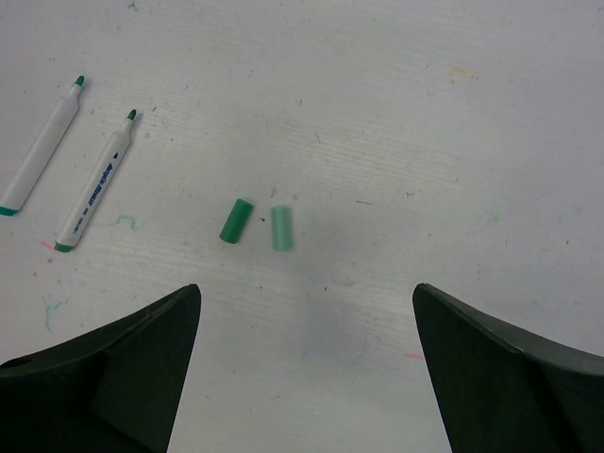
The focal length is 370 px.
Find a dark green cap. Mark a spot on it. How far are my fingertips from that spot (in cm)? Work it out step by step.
Where the fingertips would meet: pixel (305, 277), depth ≈ 14.9 cm
Dark green cap: pixel (236, 219), depth ≈ 25.4 cm
Forward = object depth - fingertip depth = 25.4 - 14.9 = 10.5 cm
Right of the fingertips ≈ -4.8 cm
Down from the fingertips ≈ -2.7 cm
Distance = sqrt(forward^2 + right^2 + down^2) = sqrt(10.5^2 + (-4.8)^2 + (-2.7)^2) = 11.9 cm
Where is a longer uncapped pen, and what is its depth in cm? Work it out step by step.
Position in the image: (94, 179)
Edges: (62, 250), (136, 111)
Apparent size = sqrt((136 - 62)^2 + (250 - 111)^2) = 157 px
Actual size ≈ 11.0 cm
Depth = focal length * actual size / apparent size = 370 * 11.0 / 157 = 25.9 cm
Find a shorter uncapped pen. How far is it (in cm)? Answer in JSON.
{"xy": [42, 142], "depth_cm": 25.1}
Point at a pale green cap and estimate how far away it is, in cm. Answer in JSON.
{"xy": [280, 226], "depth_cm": 25.7}
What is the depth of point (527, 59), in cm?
24.9
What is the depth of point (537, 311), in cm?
26.4
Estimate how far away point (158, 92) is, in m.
0.255
